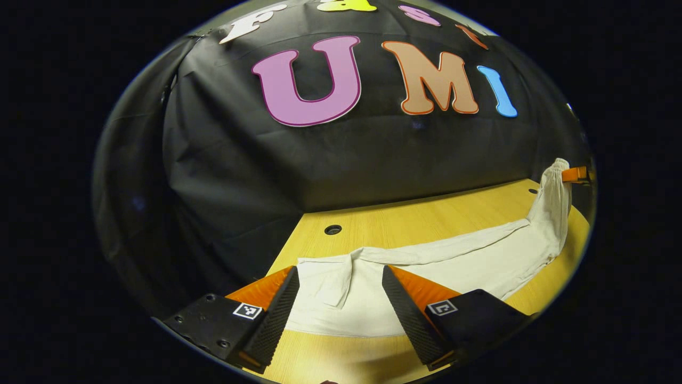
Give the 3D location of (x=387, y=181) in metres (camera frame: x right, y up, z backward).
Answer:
(0.146, 0.049, -0.511)

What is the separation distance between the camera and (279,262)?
377 millimetres

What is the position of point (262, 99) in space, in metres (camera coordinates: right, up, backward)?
(-0.208, 0.289, -0.354)

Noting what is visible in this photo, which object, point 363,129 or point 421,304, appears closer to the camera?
point 421,304

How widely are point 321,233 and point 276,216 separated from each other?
0.626ft

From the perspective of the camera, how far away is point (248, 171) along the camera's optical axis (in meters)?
0.470

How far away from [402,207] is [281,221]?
42.3 cm

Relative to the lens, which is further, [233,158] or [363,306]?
[233,158]

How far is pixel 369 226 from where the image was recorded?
0.476 meters

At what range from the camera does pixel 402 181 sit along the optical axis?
1.678 feet

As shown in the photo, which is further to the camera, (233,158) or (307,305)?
(233,158)

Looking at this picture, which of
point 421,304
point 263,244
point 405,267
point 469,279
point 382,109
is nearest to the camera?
point 421,304

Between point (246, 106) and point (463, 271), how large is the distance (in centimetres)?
65.9

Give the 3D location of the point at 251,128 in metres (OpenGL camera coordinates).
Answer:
(-0.250, 0.212, -0.397)

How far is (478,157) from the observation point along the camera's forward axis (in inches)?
17.83

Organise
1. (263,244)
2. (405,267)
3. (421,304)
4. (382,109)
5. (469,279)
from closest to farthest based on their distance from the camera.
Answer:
(421,304) < (469,279) < (405,267) < (382,109) < (263,244)

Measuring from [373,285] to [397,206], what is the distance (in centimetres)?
35.6

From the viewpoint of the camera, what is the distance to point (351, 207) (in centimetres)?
59.6

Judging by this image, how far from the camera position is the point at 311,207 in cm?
57.3

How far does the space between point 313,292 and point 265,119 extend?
0.478 metres

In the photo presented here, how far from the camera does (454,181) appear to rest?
1.677 ft

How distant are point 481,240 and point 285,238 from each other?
24.51 inches

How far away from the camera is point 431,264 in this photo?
26.4 centimetres
